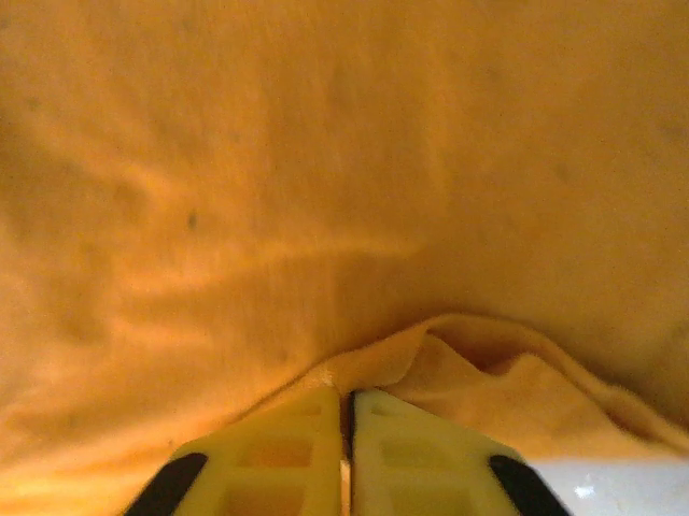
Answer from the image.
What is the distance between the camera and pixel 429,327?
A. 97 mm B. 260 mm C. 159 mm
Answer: A
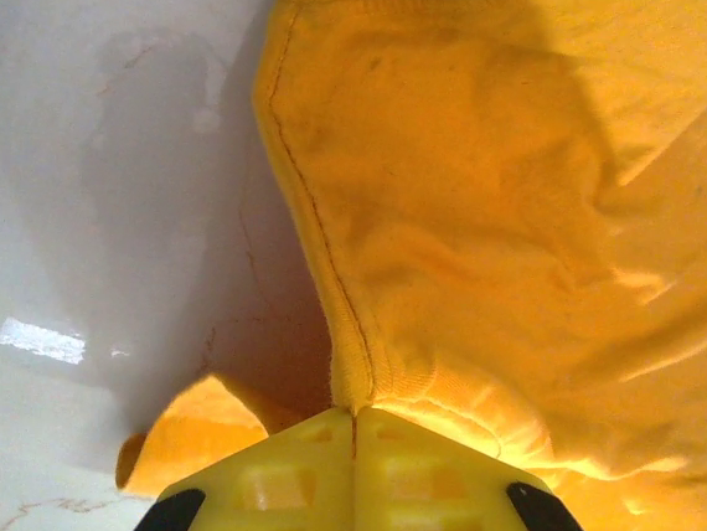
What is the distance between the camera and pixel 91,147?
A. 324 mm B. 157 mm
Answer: B
